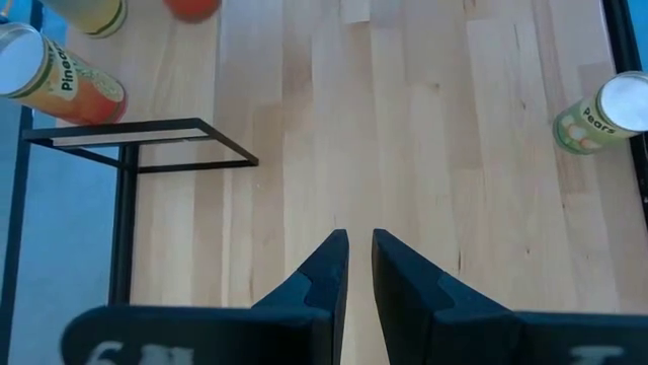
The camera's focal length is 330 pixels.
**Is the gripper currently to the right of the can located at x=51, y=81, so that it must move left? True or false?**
true

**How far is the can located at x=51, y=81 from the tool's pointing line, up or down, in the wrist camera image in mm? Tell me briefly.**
44 mm up relative to the gripper axis.

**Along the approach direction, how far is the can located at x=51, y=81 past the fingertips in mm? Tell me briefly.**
Approx. 208 mm.

